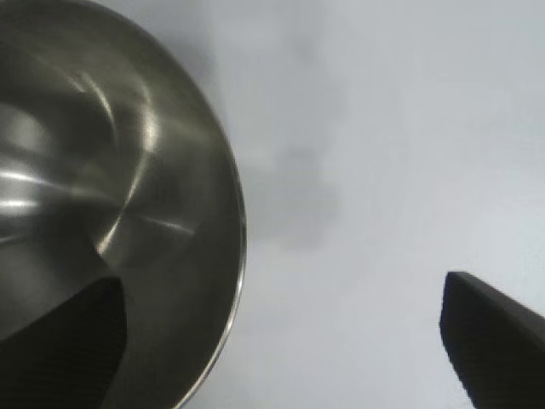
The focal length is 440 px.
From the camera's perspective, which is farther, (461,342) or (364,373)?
(364,373)

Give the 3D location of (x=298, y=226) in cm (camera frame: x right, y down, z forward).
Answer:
(1.1, 1.5, 20.9)

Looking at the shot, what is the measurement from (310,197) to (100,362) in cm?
12.4

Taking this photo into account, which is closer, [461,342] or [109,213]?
[461,342]

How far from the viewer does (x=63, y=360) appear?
90mm

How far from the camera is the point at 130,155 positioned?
0.214 m

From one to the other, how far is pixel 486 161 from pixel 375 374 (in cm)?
11.0

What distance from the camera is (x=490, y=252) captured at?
0.196 meters

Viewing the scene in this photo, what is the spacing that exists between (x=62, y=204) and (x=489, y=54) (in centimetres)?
21.2

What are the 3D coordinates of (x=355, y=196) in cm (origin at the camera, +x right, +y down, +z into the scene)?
(3.8, 0.1, 20.4)

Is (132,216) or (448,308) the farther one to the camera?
(132,216)

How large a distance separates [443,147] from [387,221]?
42mm

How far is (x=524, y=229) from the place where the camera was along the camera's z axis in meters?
0.193

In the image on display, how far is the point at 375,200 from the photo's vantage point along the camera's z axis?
203 mm

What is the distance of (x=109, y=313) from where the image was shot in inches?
4.34

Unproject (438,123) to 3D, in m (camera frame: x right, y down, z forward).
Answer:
(0.073, -0.032, 0.198)

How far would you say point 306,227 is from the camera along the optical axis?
20.9cm

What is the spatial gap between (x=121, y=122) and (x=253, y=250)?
0.089 m

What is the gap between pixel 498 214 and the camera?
0.195 m

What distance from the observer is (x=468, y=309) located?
10.7cm

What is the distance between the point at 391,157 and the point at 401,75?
37 millimetres
